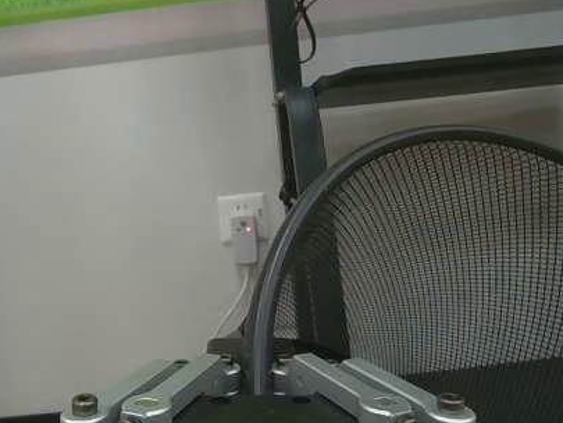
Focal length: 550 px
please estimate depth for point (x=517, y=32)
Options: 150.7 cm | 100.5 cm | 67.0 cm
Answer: 100.5 cm
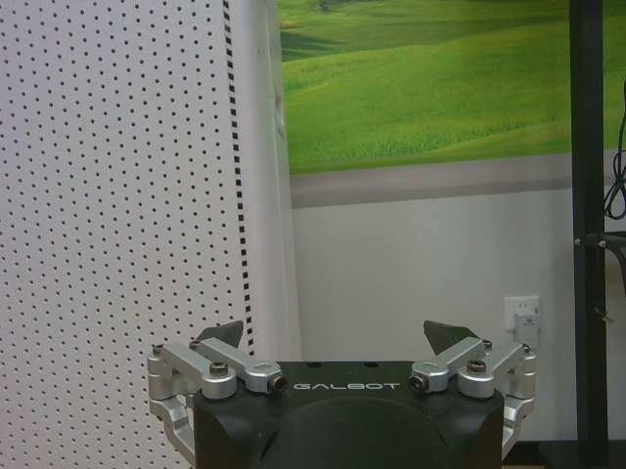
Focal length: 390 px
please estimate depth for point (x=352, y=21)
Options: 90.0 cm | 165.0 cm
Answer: 90.0 cm
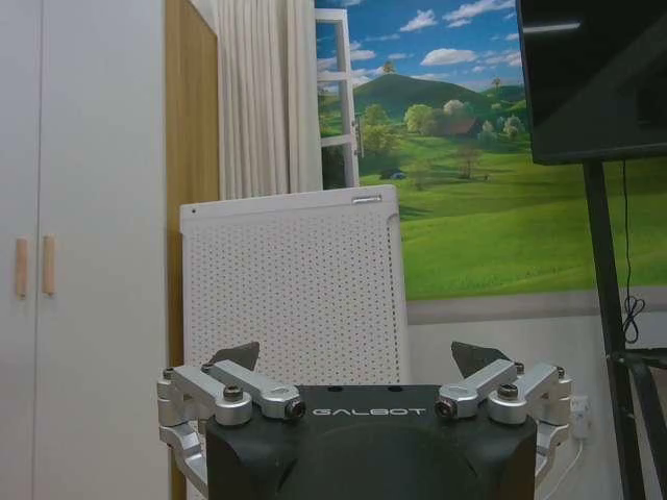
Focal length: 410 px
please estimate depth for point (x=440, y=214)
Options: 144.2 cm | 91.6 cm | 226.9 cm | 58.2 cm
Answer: 144.2 cm
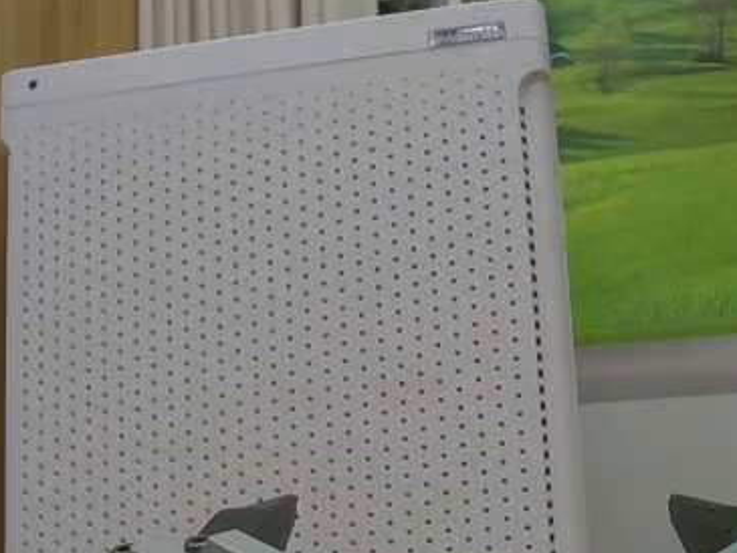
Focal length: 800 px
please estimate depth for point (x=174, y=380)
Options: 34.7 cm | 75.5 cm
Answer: 75.5 cm
